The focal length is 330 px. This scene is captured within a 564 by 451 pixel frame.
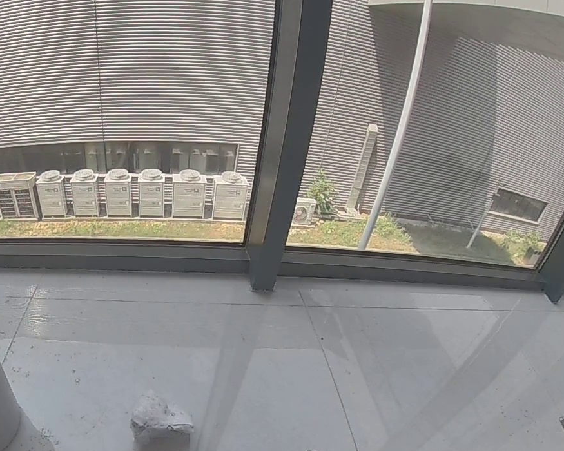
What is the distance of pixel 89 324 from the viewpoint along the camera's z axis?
69.5cm

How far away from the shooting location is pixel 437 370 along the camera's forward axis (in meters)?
0.876

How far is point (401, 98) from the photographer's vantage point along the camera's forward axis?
38.80 inches

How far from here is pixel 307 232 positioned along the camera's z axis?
3.637 feet

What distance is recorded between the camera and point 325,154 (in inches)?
39.32

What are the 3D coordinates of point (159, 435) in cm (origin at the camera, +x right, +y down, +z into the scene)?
(-20.4, 38.8, 51.4)

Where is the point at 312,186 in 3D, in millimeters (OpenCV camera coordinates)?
(90, -114, 1038)

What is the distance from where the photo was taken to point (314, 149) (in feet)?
3.226

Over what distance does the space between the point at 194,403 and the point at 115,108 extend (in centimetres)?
74.0

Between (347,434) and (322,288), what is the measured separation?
0.475 metres

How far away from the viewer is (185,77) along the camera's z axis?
0.806 m

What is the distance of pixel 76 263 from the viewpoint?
0.845 metres

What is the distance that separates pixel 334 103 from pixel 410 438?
0.821 m

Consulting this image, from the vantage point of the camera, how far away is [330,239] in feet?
3.759

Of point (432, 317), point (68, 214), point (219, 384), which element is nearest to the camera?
point (219, 384)

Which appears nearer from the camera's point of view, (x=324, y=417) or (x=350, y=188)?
(x=324, y=417)

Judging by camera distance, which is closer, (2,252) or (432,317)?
(2,252)

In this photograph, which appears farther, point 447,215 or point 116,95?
point 447,215

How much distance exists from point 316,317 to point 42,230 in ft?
2.833

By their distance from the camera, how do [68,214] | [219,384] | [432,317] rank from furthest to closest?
[432,317] → [68,214] → [219,384]

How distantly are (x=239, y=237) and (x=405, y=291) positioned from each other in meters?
0.592

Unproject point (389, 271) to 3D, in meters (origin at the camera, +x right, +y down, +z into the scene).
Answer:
(0.368, 0.143, 1.178)

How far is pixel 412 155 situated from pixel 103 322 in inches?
40.01
